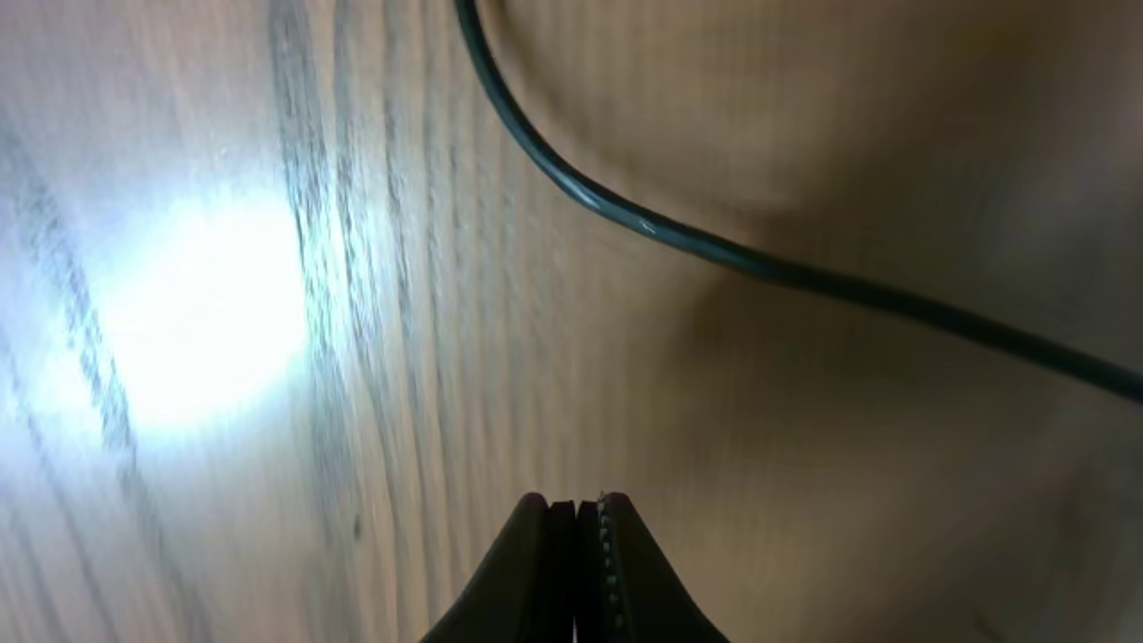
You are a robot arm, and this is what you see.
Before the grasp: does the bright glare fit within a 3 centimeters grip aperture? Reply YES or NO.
NO
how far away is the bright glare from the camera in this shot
13.4 centimeters
